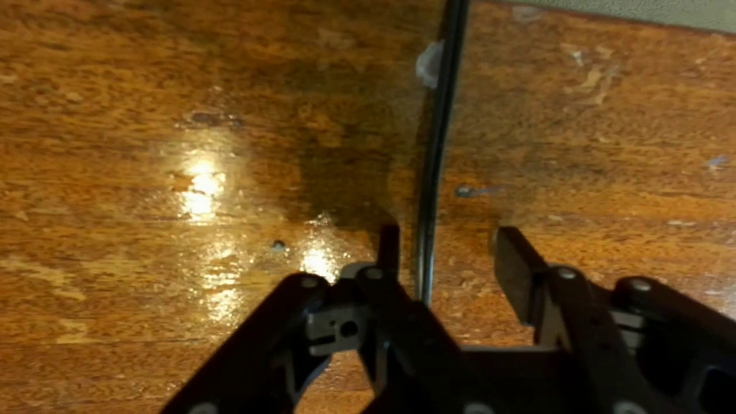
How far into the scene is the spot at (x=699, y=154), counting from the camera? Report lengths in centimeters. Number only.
17.5

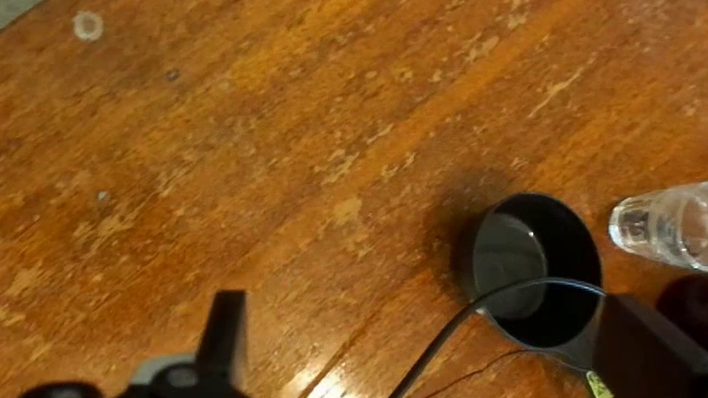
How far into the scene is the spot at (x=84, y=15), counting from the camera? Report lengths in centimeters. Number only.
33.3

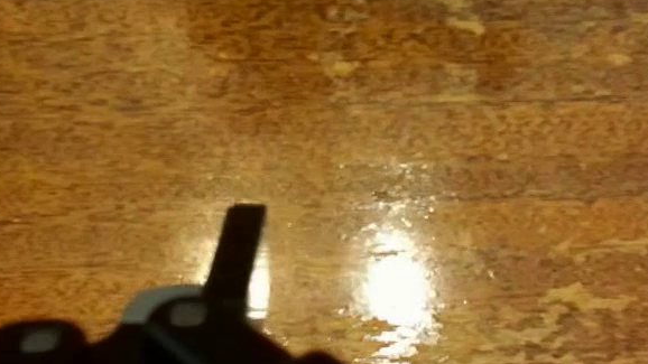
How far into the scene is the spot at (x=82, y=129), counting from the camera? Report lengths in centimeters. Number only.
23.3

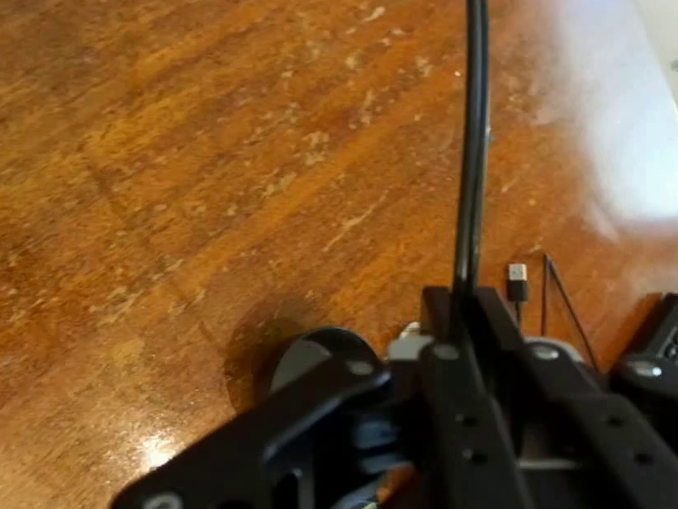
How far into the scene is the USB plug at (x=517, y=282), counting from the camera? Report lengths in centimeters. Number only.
49.6

